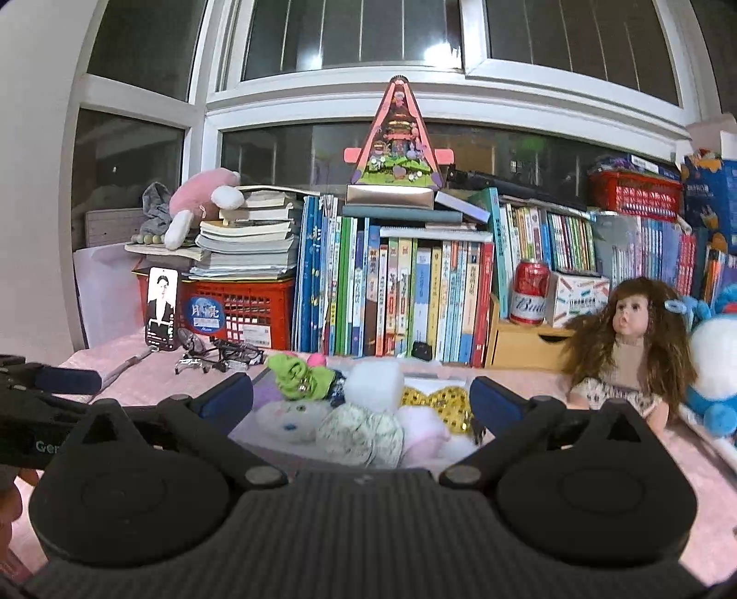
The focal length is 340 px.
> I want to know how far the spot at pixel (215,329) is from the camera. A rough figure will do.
26 in
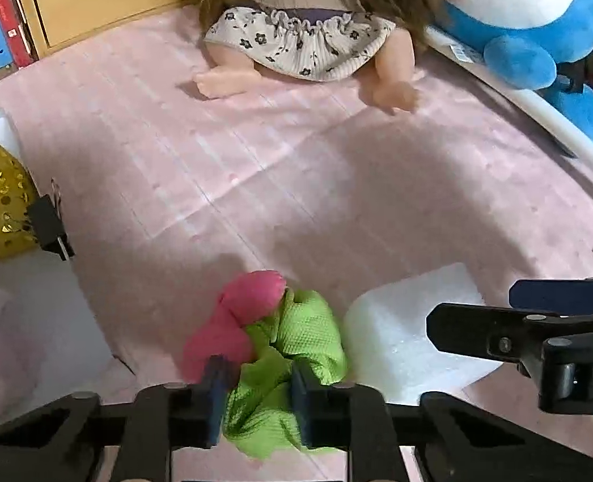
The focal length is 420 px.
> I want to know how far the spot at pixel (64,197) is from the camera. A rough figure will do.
10 in
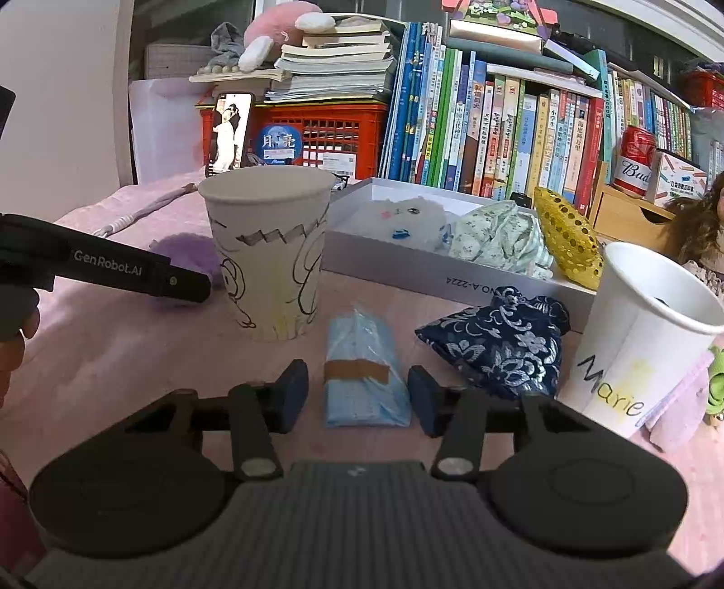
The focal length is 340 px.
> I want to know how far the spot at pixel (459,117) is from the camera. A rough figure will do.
19 in
